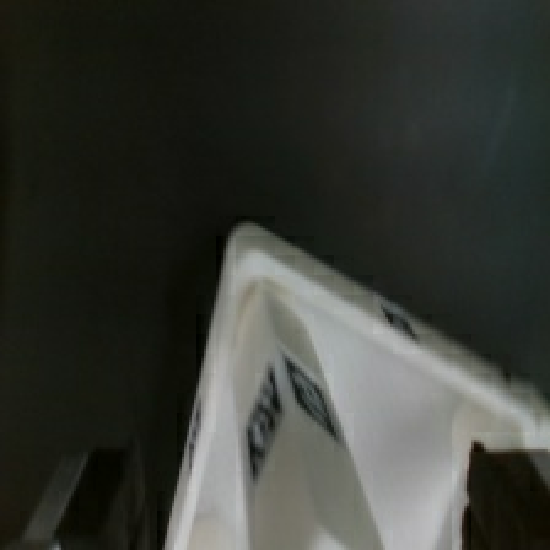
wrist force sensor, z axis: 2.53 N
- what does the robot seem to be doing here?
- It seems to be handling or moving in on a white part with printed markers, possibly for assembly.
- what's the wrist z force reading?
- The wrist z force reads 2.53 N.
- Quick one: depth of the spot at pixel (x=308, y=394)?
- 15.3 cm.
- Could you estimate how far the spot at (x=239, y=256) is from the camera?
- 21.5 cm.
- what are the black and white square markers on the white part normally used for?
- They're normally used so a camera can identify and track a part's position and orientation.
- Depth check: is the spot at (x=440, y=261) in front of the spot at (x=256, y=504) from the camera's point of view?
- No.
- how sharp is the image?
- Blurry and low-res
